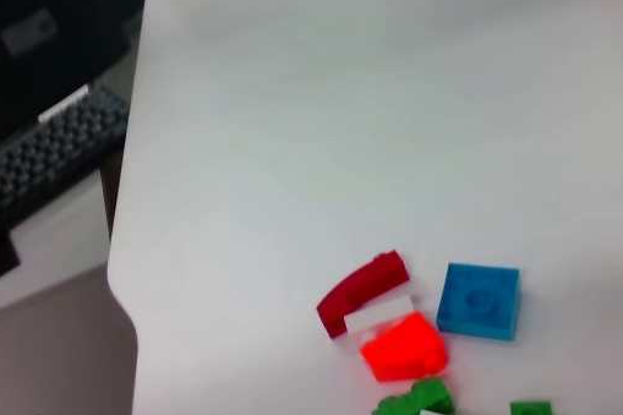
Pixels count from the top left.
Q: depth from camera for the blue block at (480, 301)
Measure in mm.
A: around 325 millimetres
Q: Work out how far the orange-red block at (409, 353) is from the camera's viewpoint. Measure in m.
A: around 0.313 metres
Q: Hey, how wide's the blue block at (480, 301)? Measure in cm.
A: around 3.3 centimetres
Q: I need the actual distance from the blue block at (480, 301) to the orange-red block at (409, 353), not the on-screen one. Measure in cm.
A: around 4.0 centimetres
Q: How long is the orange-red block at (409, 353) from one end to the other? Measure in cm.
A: around 3.3 centimetres
